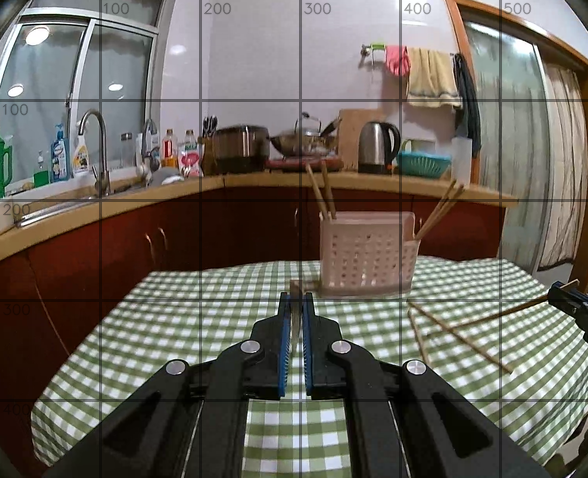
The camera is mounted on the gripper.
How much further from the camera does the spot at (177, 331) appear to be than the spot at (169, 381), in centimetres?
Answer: 27.0 centimetres
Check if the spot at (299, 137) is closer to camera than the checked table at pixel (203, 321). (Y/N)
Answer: N
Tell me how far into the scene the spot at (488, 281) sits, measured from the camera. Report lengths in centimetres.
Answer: 42.4 centimetres
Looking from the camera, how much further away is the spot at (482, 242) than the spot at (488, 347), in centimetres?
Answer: 40.2 centimetres
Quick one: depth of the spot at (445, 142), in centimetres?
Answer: 102.9 centimetres
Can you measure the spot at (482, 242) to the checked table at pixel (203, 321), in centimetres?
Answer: 86.1 centimetres
